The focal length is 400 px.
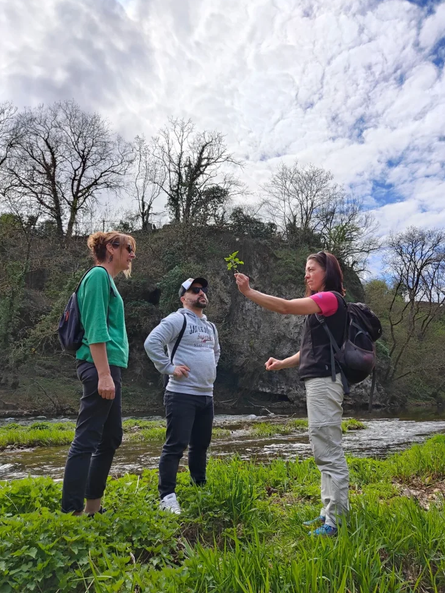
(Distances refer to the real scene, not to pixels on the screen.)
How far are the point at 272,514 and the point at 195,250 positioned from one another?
88.0 feet

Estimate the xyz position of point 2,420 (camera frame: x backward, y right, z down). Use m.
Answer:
(-16.38, -8.90, 5.02)

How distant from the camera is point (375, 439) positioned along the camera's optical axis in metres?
12.3

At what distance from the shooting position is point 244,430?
14597mm

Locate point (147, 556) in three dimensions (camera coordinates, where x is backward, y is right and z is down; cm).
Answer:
(-288, -53, 184)

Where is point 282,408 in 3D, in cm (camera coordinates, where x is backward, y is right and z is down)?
(-2670, 398, 741)

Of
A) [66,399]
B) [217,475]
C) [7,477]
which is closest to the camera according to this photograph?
[217,475]

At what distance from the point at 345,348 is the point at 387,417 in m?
21.2

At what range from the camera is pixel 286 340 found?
29.6 metres

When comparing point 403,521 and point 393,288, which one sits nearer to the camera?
point 403,521

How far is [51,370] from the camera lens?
76.3 ft

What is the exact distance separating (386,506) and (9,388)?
69.8ft

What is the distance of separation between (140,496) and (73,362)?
2308cm

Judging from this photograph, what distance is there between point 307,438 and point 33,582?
36.0 ft

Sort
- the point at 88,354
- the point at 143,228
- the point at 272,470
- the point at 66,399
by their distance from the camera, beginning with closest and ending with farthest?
the point at 88,354 < the point at 272,470 < the point at 66,399 < the point at 143,228

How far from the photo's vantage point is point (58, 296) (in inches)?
984

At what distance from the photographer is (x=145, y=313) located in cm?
2787

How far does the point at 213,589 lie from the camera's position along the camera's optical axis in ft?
7.33

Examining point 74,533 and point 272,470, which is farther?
point 272,470

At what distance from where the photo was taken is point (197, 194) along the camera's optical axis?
33377 mm

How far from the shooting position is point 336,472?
10.3 feet

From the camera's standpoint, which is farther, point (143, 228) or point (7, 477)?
point (143, 228)

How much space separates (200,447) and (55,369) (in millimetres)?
21769
